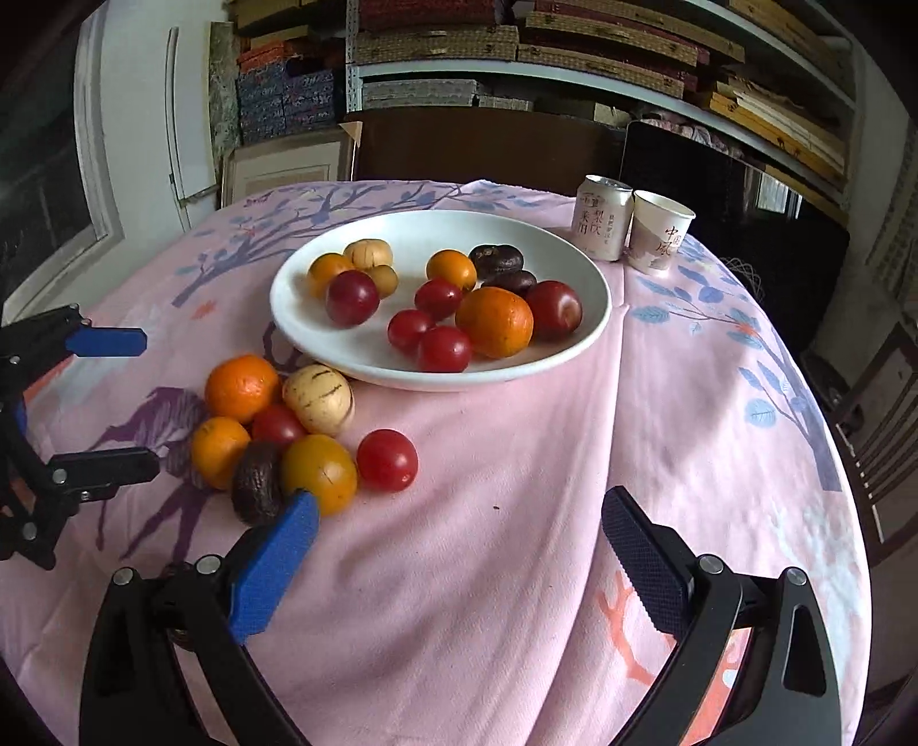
If the wrist camera were rolled a full turn about its viewing axis before the shot, which side of the paper cup would the orange near (495, 317) appear on, right or left?
Left
If objects in the photo were listed from top to bottom, which of the orange near (495, 317) or the dark brown fruit near (256, 493) would come earlier?
The orange
Suppose two copies of the paper cup slid sideways at the same speed in opposite directions. Which way, left or right, is the one that exits the photo last going?
Left
After turning the picture upside down, would the dark brown fruit near (256, 493) end up nearer the bottom edge than the orange near (495, 317)?
No
Dragging both straight at the camera, does the paper cup reach it before the orange near (495, 317)?
No
